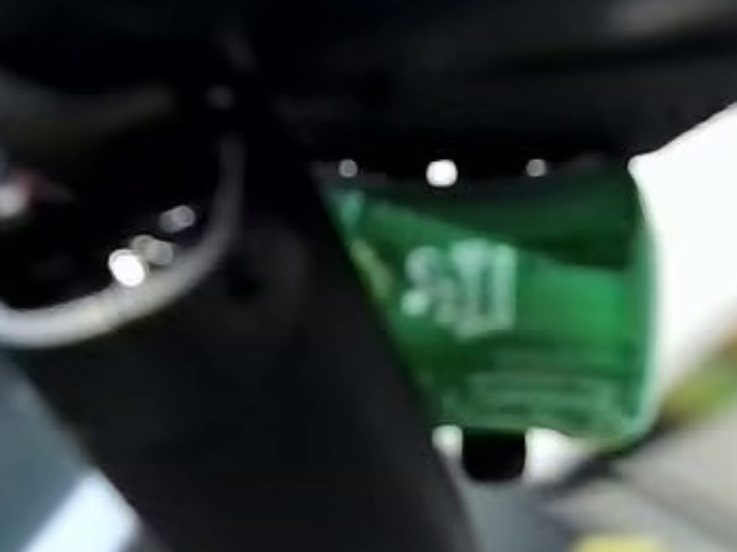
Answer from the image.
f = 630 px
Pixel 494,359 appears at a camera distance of 0.09 metres.
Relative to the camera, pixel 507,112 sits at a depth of 0.06 metres.
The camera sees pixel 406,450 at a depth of 0.07 metres.
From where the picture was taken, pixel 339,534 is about 0.07 metres away.
